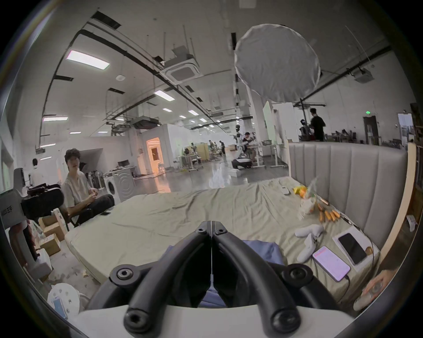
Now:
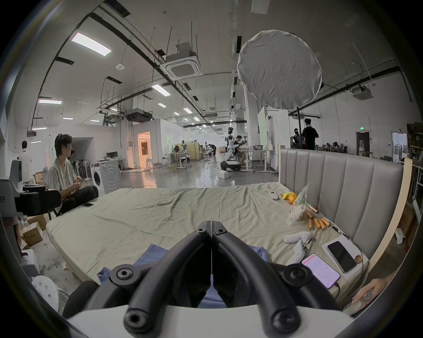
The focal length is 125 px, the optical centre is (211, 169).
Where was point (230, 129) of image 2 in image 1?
[238, 126]
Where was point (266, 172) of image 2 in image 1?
[278, 167]
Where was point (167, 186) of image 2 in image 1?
[181, 189]
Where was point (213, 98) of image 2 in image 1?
[217, 98]
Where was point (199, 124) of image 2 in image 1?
[206, 124]
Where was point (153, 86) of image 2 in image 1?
[156, 92]
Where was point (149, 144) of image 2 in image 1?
[159, 149]
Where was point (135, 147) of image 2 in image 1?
[146, 154]
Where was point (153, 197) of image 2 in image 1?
[168, 201]
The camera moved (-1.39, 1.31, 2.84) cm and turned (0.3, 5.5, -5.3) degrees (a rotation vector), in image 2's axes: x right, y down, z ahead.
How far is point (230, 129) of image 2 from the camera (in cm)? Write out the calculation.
Match in image 1: (238, 126)
Lens distortion: small
With the camera's turn undone = (238, 126) rotated by (-0.3, -5.5, 5.3) degrees = (229, 130)
Disparity in x = 229 − 230 = -1 px, too small to triangulate
Depth by eye ≈ 433.3 cm
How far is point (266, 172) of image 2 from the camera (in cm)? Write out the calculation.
Match in image 1: (278, 167)
Lens distortion: too large to triangulate
Depth by eye ≈ 379.7 cm
